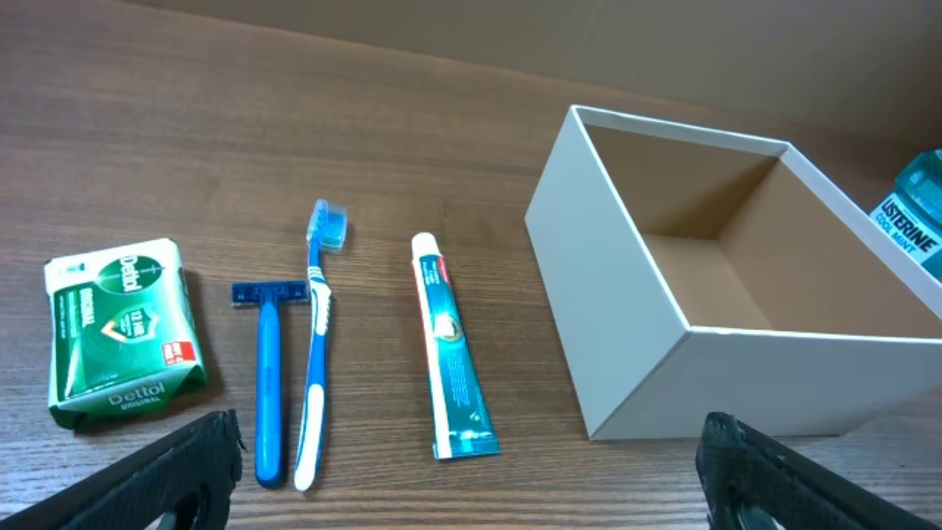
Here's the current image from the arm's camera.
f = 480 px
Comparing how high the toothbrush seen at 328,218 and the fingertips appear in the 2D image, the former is higher.
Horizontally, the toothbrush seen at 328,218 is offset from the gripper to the left.
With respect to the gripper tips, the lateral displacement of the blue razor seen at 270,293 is 114 mm to the left.
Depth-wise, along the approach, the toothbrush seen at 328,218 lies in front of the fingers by 233 mm.
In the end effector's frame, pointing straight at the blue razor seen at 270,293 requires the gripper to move down.
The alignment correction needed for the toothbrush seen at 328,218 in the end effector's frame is 97 mm to the left and 41 mm down.
